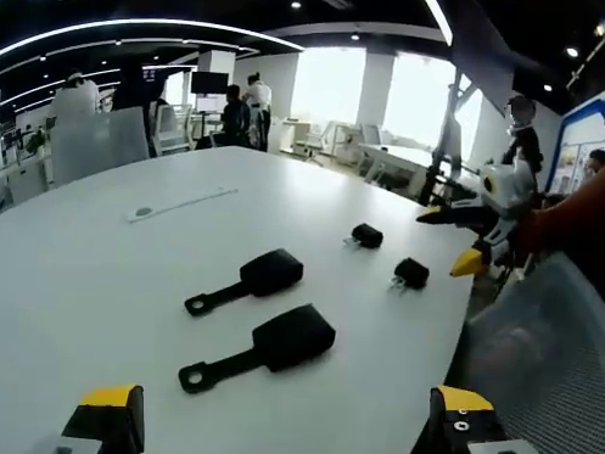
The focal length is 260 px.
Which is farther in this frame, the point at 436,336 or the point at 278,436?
the point at 436,336

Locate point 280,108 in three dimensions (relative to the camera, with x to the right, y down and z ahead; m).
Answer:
(-0.436, -2.629, 5.272)

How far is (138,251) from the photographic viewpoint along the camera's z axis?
1.154 feet

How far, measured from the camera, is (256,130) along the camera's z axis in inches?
122.46

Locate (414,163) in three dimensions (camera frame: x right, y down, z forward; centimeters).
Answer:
(88.9, -52.4, 188.1)

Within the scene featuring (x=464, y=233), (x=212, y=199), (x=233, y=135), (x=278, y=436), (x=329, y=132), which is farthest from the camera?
(x=329, y=132)

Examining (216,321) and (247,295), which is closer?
(216,321)

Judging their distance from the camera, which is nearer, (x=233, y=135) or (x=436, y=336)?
(x=436, y=336)

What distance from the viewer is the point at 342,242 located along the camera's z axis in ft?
1.518

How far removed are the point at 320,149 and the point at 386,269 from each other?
4105 mm

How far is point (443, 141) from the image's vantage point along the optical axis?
891mm

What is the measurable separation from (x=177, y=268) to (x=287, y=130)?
4.411 metres

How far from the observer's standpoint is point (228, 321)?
0.861 ft

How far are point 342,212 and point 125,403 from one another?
0.558 meters

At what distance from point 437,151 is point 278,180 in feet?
2.226

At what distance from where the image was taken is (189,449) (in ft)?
0.425

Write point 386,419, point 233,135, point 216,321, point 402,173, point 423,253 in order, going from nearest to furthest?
point 386,419 < point 216,321 < point 423,253 < point 402,173 < point 233,135

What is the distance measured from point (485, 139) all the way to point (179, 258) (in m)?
4.496

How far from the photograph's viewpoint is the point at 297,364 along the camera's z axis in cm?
22.7

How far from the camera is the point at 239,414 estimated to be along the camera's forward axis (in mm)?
169

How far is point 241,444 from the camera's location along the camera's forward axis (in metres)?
0.144

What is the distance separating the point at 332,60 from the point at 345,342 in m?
5.486

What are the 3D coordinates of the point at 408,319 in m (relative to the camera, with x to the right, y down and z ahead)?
(0.143, 0.118, 0.306)
